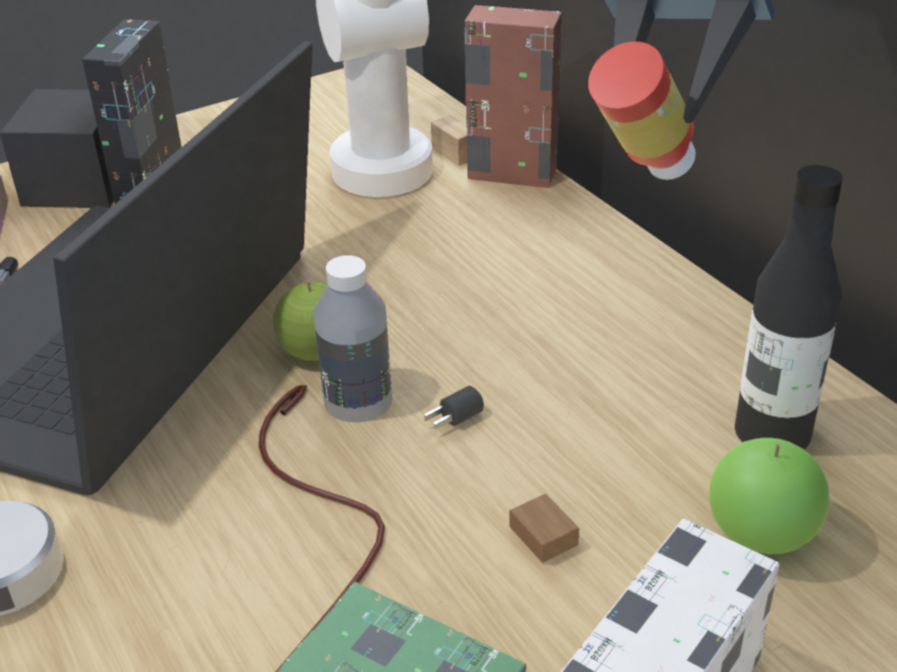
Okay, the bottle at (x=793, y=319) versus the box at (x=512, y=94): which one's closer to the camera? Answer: The bottle.
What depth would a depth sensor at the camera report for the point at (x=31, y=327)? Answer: 1.07 meters.
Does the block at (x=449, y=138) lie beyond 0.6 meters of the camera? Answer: Yes.
